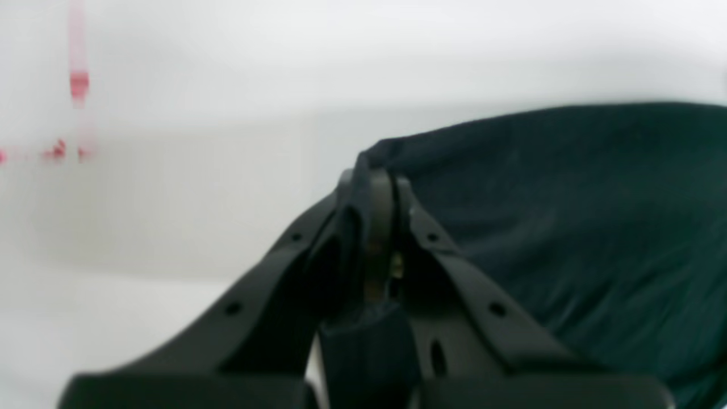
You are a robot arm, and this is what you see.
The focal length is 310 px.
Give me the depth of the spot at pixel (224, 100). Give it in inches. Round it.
About 7 in from the camera.
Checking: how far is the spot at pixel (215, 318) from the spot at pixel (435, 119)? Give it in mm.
It's about 163 mm.
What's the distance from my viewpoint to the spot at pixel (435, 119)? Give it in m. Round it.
It's about 0.19 m away.
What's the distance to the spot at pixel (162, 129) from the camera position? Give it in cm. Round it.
I'd estimate 18 cm.
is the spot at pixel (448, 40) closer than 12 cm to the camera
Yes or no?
no
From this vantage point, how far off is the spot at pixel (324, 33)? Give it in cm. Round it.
I'd estimate 18 cm.
